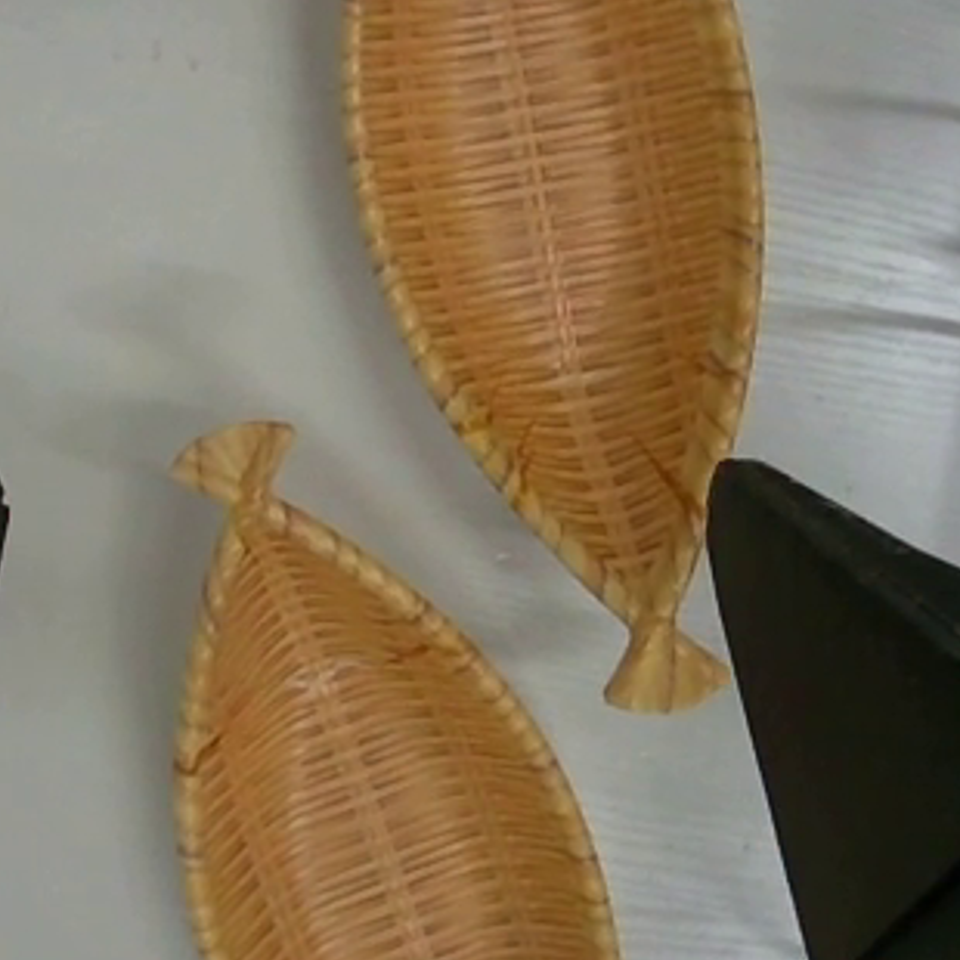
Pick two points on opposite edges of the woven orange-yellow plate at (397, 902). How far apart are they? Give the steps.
Actual size ≈ 9.4 cm
Edge pixels: (179, 788), (541, 736)
Size in pixels = √((541 − 179)² + (788 − 736)²) = 366 px
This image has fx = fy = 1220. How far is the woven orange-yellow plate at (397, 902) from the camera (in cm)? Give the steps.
Depth = focal length × actual size ÷ size in pixels = 1220 × 9.4 ÷ 366 = 31.3 cm
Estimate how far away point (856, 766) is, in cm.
10.3
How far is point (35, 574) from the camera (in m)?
0.33
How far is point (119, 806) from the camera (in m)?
0.34
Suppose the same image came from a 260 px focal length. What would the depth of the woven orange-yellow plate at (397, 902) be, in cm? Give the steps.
Depth = focal length × actual size ÷ size in pixels = 260 × 9.4 ÷ 366 = 6.7 cm
